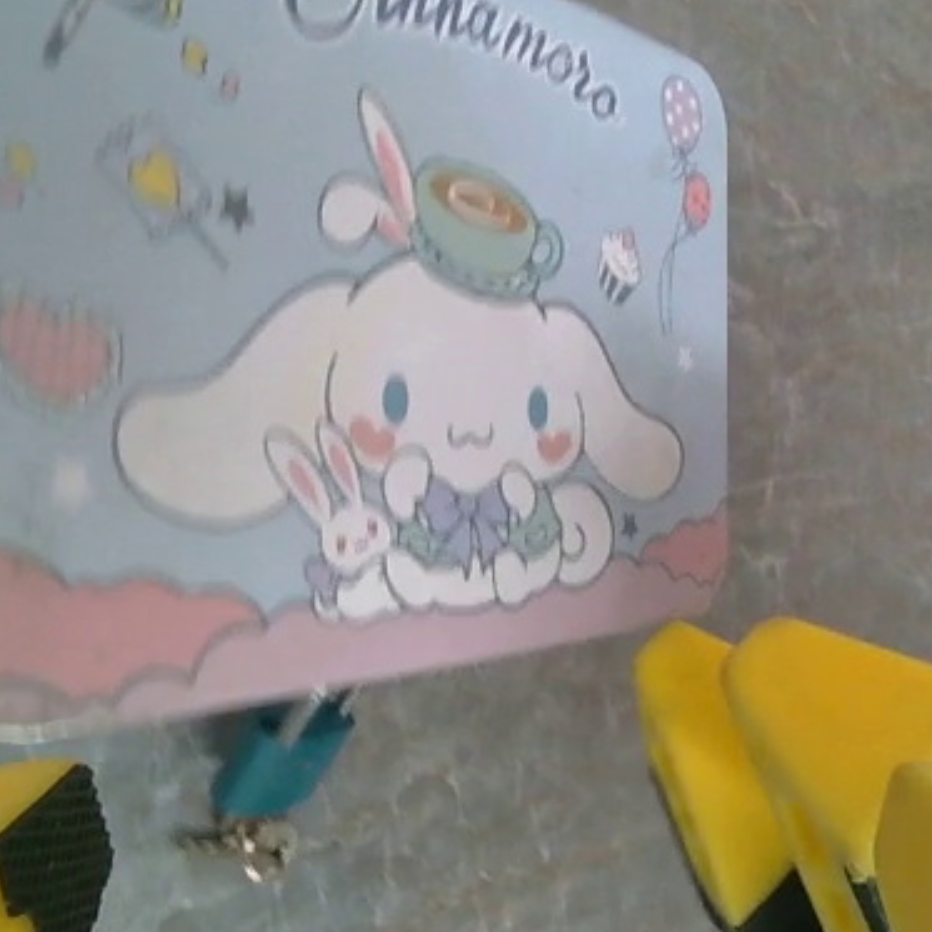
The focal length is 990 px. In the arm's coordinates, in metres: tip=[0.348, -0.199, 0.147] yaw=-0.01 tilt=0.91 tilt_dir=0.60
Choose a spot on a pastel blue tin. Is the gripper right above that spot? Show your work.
Pastel blue tin: pixel (263, 268)
Spot straight below the gripper: (175, 707)
Error right in the image ≈ 0.013 m
Error up in the image ≈ 0.062 m
Image right, in the arm's axes = (cos(yaw), sin(yaw)) = (cos(-0.01), sin(-0.01)) = (1.000, -0.010)
Image up, in the arm's axes = (-sin(yaw), cos(yaw)) = (0.010, 1.000)
Move = error right · image right + error up · image up = 0.013 · (1.000, -0.010) + 0.062 · (0.010, 1.000) = (0.014, 0.062) m
Target = tip + move = (0.348, -0.199) + (0.014, 0.062) = (0.362, -0.137) m
Length of the move = √(0.014² + 0.062²) = 0.064 m
Lined up (within 0.02 m)? 0.064 ≥ 0.02, so no
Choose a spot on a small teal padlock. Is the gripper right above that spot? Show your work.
Small teal padlock: pixel (281, 753)
Spot straight below the gripper: (175, 707)
Error right in the image ≈ 0.050 m
Error up in the image ≈ -0.027 m
Image right, in the arm's axes = (cos(yaw), sin(yaw)) = (cos(-0.01), sin(-0.01)) = (1.000, -0.010)
Image up, in the arm's axes = (-sin(yaw), cos(yaw)) = (0.010, 1.000)
Move = error right · image right + error up · image up = 0.050 · (1.000, -0.010) + (-0.027) · (0.010, 1.000) = (0.050, -0.028) m
Target = tip + move = (0.348, -0.199) + (0.050, -0.028) = (0.398, -0.227) m
Length of the move = √(0.050² + (-0.028)²) = 0.057 m
Lined up (within 0.02 m)? 0.057 ≥ 0.02, so no
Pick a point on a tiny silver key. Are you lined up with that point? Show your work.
Tiny silver key: pixel (258, 848)
Spot straight below the gripper: (175, 707)
Error right in the image ≈ 0.060 m
Error up in the image ≈ -0.056 m
Image right, in the arm's axes = (cos(yaw), sin(yaw)) = (cos(-0.01), sin(-0.01)) = (1.000, -0.010)
Image up, in the arm's axes = (-sin(yaw), cos(yaw)) = (0.010, 1.000)
Move = error right · image right + error up · image up = 0.060 · (1.000, -0.010) + (-0.056) · (0.010, 1.000) = (0.059, -0.057) m
Target = tip + move = (0.348, -0.199) + (0.059, -0.057) = (0.407, -0.256) m
Length of the move = √(0.059² + (-0.057)²) = 0.082 m
Lined up (within 0.02 m)? 0.082 ≥ 0.02, so no
